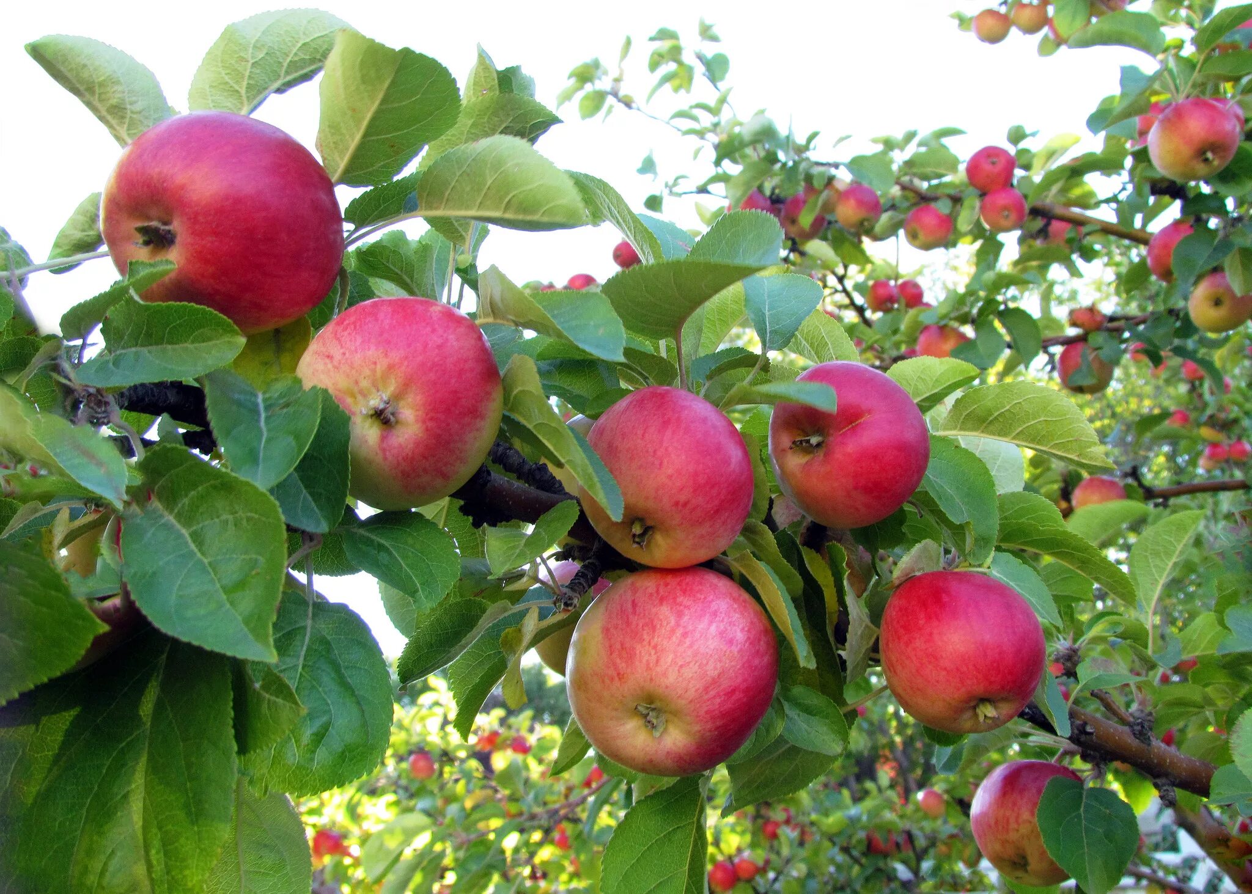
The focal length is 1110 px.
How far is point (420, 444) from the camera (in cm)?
32.0
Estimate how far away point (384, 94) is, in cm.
33.2
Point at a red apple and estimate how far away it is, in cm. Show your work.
Pixel: (225, 217)
Edges: (118, 162), (338, 272)
Apparent size = √((338 − 118)² + (272 − 162)²) = 246 px
Actual size ≈ 7.2 cm
Depth = focal length × actual size ÷ apparent size = 1110 × 7.2 ÷ 246 = 32.5 cm
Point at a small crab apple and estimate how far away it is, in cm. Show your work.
Pixel: (408, 396)
Edges: (376, 298), (441, 498)
Apparent size = √((441 − 376)² + (498 − 298)²) = 210 px
Actual size ≈ 6.2 cm
Depth = focal length × actual size ÷ apparent size = 1110 × 6.2 ÷ 210 = 32.8 cm
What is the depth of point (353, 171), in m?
0.36
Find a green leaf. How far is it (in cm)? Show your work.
Pixel: (204, 553)
Edges: (159, 446), (249, 656)
Apparent size = √((249 − 159)² + (656 − 446)²) = 228 px
Actual size ≈ 5.4 cm
Depth = focal length × actual size ÷ apparent size = 1110 × 5.4 ÷ 228 = 26.3 cm
